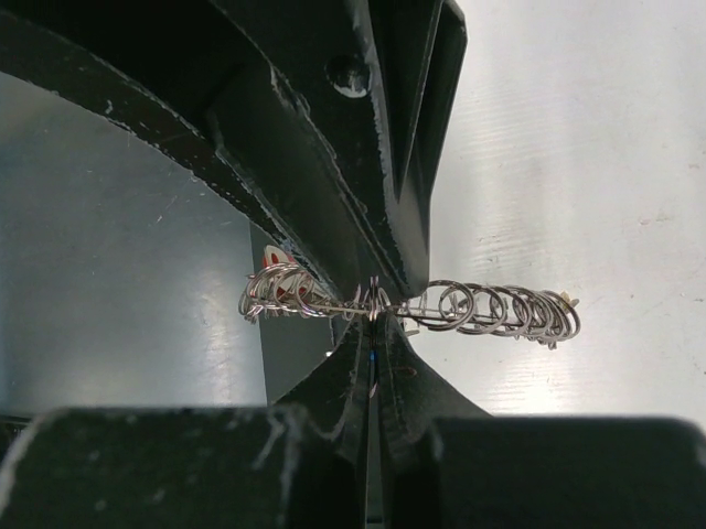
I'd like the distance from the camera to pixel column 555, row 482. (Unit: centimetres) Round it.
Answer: 3 cm
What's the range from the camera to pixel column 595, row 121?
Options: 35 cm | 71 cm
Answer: 35 cm
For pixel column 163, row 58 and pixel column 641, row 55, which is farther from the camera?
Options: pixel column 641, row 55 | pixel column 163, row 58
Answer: pixel column 641, row 55
